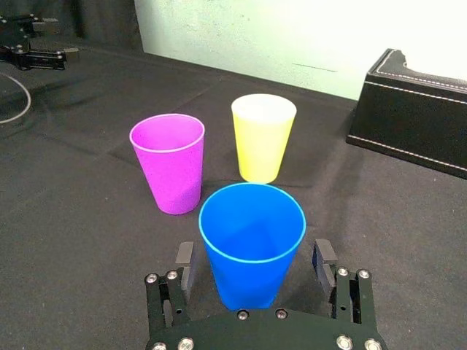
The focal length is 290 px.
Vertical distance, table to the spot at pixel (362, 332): 0.108 m
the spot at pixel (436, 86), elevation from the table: 0.096 m
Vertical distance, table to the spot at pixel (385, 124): 0.041 m
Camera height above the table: 0.209 m
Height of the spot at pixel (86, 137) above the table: 0.000 m
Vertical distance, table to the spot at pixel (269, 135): 0.068 m
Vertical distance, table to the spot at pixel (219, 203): 0.074 m
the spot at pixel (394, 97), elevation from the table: 0.076 m
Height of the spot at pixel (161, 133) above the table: 0.064 m
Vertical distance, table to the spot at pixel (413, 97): 0.080 m
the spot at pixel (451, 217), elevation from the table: 0.000 m
